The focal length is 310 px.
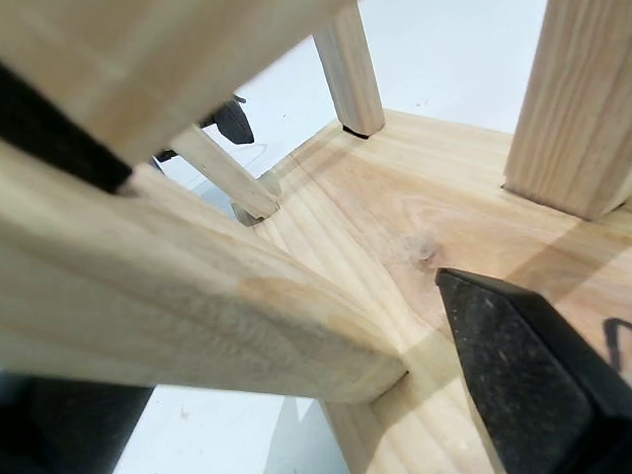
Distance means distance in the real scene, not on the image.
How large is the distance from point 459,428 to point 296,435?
0.062m

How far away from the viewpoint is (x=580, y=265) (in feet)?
0.338

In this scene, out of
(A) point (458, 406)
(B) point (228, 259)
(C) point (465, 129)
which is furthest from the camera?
(C) point (465, 129)

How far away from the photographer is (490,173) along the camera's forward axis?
147 millimetres

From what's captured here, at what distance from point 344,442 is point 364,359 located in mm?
37

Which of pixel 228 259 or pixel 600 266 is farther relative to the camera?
pixel 600 266

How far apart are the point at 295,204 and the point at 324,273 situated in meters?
0.072

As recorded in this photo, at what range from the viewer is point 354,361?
0.260 ft

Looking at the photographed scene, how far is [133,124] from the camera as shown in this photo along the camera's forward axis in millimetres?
51

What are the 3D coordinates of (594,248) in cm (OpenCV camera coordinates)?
(9.5, 0.4, 10.5)

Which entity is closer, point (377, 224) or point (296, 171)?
point (377, 224)

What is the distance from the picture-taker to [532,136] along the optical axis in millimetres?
125

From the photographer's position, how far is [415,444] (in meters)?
0.088

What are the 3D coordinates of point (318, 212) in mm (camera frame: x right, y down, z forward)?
(2, -15, 189)

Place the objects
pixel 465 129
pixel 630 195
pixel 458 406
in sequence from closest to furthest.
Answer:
pixel 458 406 < pixel 630 195 < pixel 465 129

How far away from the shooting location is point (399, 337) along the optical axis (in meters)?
0.108

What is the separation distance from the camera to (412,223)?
0.483 ft

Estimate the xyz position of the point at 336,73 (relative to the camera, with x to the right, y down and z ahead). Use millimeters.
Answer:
(14, -111, 216)

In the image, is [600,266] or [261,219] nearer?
[600,266]

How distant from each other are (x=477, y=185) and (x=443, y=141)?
0.161 ft

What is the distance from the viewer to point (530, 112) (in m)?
0.122

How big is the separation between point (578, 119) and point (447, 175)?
0.188 feet

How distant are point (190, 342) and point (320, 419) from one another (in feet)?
0.292
